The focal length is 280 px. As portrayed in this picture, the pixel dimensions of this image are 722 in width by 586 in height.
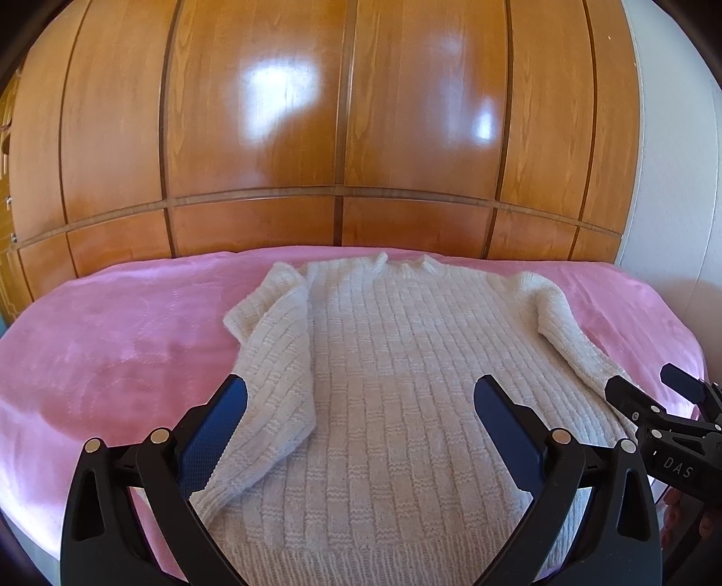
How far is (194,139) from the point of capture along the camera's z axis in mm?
425

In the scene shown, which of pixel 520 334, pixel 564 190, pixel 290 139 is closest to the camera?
pixel 520 334

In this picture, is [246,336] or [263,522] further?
[246,336]

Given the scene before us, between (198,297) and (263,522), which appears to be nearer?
(263,522)

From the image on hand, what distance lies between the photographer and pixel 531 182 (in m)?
0.60

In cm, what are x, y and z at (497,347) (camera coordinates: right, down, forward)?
(17.0, 5.7, 32.5)

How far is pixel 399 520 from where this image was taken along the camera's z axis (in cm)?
15.3

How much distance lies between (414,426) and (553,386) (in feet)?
0.58

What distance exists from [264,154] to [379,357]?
0.45 metres

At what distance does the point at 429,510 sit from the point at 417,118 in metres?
0.63

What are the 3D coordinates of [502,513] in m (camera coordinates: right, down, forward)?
(0.107, 0.161, 0.149)

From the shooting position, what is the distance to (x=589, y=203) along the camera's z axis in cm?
65.8

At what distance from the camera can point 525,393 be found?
25.4 cm

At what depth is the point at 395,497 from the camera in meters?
0.17

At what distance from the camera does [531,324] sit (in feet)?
1.26

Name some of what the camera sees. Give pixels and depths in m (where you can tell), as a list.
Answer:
- pink bedspread (113, 342)
- white knitted sweater (397, 360): 0.299 m

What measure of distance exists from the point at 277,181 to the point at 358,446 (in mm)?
499

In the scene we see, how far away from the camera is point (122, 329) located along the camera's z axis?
31.1cm
